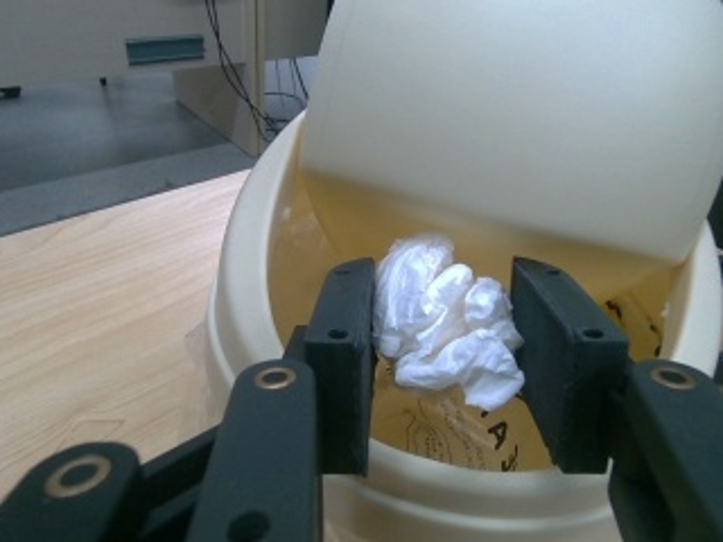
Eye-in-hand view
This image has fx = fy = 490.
* **range to the lid at (523, 116):** 9.4 cm
* **closer to viewer the spot at pixel (240, 154) vs the spot at pixel (649, 197):** the spot at pixel (649, 197)
* **line length the lid at (523, 116) to the tissue at (443, 324):** 4.3 cm
* **depth at the spot at pixel (604, 156):** 9.3 cm
* **deeper of the spot at pixel (602, 163) and the spot at pixel (622, 387):** the spot at pixel (602, 163)
* **depth reading for the tissue at (443, 324):** 9.1 cm
